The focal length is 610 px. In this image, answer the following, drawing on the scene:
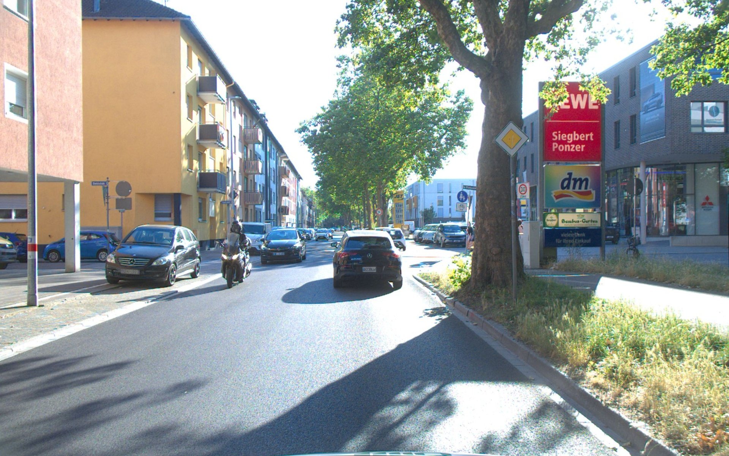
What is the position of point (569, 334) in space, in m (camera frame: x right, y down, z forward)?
(2.22, 1.17, 6.86)

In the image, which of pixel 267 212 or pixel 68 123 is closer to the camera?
pixel 68 123

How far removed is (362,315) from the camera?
1080 centimetres

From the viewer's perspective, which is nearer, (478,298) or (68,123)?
(478,298)

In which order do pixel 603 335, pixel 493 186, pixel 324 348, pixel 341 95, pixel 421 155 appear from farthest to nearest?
pixel 341 95, pixel 421 155, pixel 493 186, pixel 324 348, pixel 603 335

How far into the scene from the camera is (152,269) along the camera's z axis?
16.5 metres

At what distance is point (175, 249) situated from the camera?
1740 cm

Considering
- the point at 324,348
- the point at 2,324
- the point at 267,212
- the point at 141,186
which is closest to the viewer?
the point at 324,348

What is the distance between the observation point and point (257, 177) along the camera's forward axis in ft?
215

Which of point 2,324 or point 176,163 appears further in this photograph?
point 176,163

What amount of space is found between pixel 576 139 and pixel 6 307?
57.0 feet

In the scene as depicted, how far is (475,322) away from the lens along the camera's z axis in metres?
10.2

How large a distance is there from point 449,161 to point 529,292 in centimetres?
4365

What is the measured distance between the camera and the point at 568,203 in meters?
21.0

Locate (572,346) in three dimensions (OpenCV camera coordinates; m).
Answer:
(2.14, 1.23, 6.49)

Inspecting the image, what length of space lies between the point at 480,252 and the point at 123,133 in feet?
89.1

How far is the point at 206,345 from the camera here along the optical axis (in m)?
8.21

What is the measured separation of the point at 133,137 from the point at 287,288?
22.1 meters

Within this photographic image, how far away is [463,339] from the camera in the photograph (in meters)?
8.63

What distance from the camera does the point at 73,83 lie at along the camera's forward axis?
20.4 m

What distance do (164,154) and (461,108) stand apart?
26.1 m

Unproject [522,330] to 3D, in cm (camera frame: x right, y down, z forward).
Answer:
(203, 134, 817)

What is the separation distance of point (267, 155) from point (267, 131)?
4.31m
